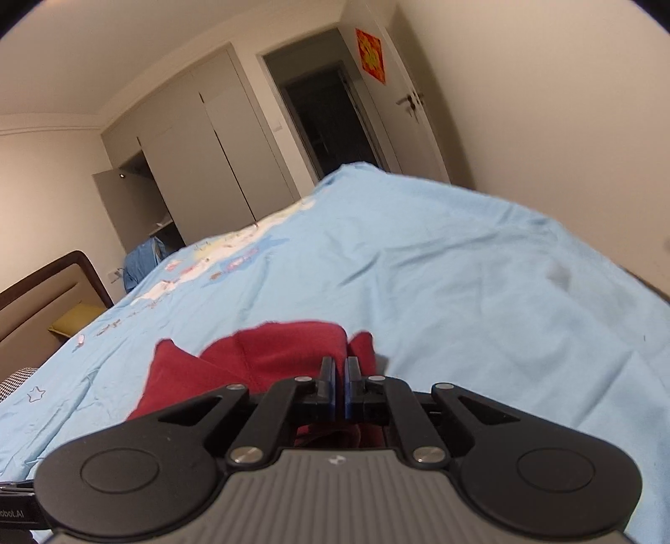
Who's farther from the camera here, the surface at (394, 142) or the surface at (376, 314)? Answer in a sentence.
The surface at (394, 142) is farther.
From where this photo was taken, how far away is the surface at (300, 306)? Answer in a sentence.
It's roughly 41.3 cm from the lens.
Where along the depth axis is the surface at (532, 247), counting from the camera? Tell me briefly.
Estimated at 28.2 cm.
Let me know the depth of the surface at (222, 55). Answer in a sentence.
The depth is 225.2 cm.
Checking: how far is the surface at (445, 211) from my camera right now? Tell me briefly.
Roughly 46.7 cm.
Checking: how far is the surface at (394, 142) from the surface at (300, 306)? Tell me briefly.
Best guess: 266.3 cm.
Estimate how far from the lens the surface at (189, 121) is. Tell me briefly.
250.2 cm or so.
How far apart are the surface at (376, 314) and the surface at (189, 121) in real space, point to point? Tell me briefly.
Just about 315.9 cm.
